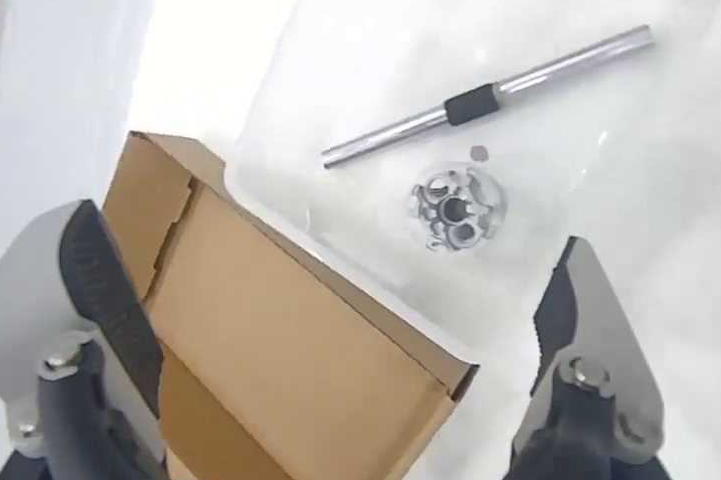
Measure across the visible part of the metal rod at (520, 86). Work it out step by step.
Actual span ≈ 21.2 cm
Edge pixels: (322, 162), (653, 36)
Apparent span = √((653 − 322)² + (162 − 36)²) = 354 px
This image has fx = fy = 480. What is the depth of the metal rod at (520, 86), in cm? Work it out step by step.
Depth = focal length × actual span ÷ apparent span = 480 × 21.2 ÷ 354 = 28.7 cm
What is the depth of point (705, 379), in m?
0.261
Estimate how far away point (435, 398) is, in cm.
33.7
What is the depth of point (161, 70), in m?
0.438
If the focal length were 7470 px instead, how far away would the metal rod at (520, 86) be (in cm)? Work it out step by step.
Depth = focal length × actual span ÷ apparent span = 7470 × 21.2 ÷ 354 = 447.4 cm
